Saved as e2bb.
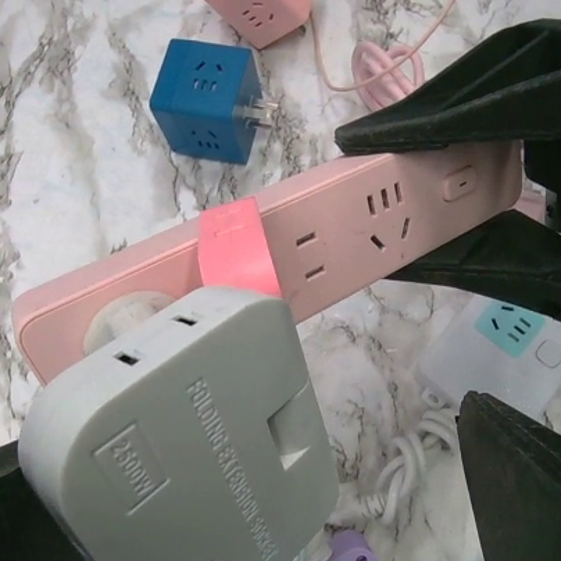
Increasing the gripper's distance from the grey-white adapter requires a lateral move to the right.
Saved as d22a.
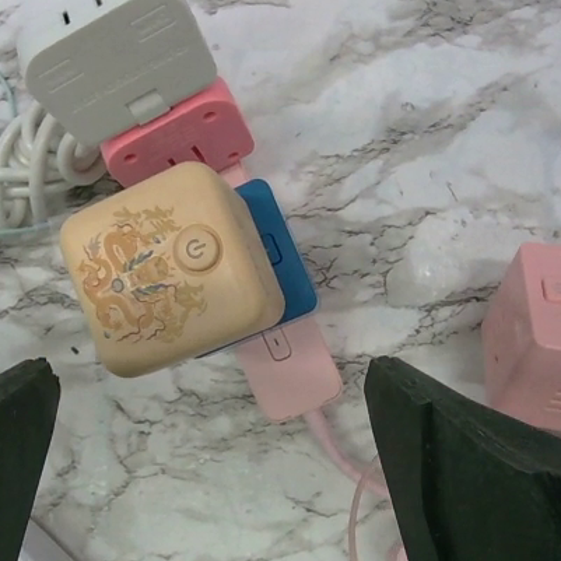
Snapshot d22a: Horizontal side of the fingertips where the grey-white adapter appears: left
